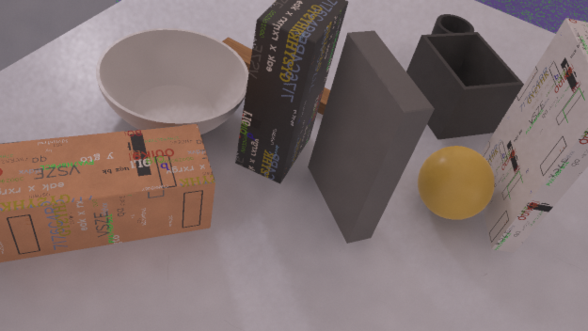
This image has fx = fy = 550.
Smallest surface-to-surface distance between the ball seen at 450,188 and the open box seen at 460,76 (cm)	6
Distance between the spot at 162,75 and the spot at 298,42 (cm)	21
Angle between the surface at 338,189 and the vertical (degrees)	0
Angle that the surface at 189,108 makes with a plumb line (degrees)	90
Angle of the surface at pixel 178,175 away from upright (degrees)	90
